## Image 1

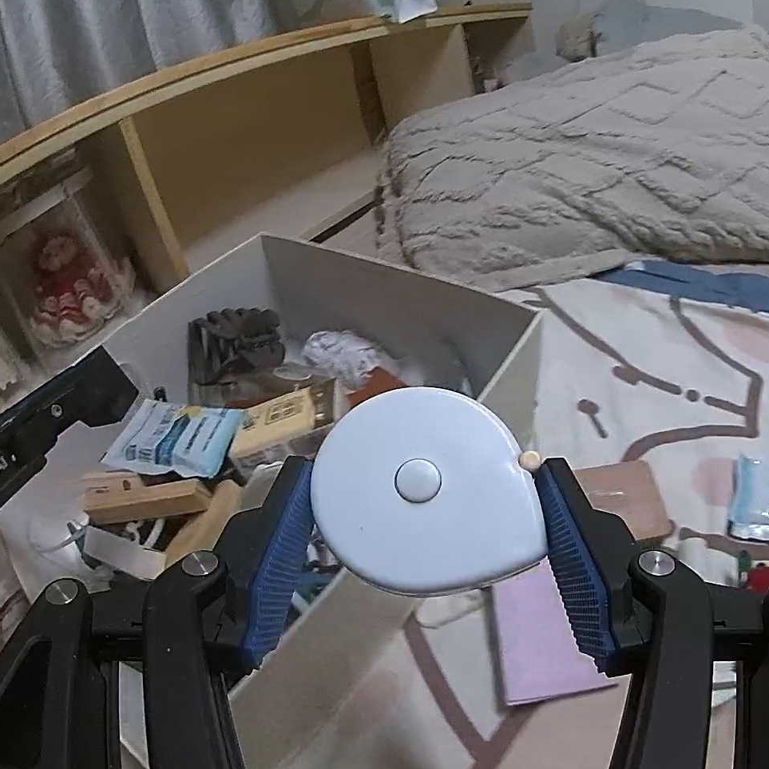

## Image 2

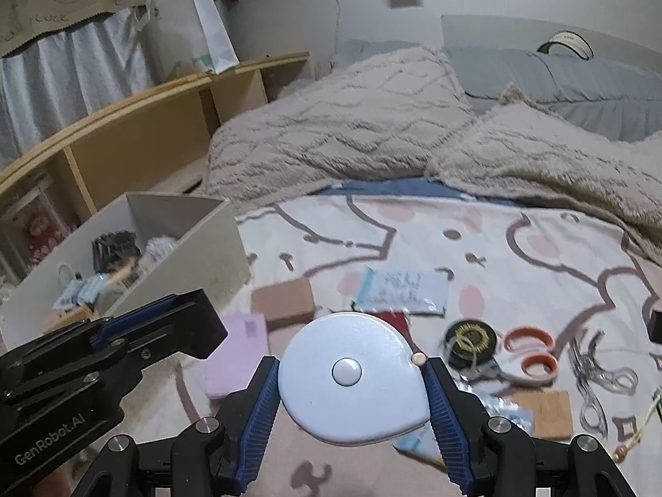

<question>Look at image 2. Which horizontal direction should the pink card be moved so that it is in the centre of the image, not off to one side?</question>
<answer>right</answer>
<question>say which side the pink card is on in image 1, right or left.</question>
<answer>right</answer>
